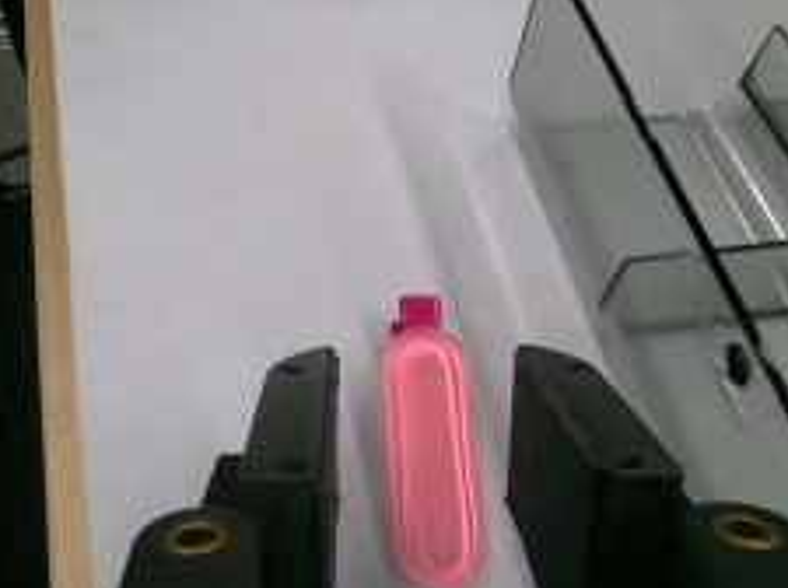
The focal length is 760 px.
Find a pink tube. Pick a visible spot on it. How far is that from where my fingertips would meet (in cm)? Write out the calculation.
Where the fingertips would meet: pixel (422, 400), depth ≈ 11.2 cm
Pink tube: pixel (429, 411), depth ≈ 13.2 cm
Ahead = object depth - fingertip depth = 13.2 - 11.2 = 2.0 cm
Right of the fingertips ≈ 0.3 cm
Down from the fingertips ≈ 0.3 cm
Straight-line distance = √(ahead² + right² + down²) = √(2.0² + 0.3² + 0.3²) = 2.0 cm
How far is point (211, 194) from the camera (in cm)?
16.5
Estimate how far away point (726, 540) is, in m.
0.07
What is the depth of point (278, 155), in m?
0.17
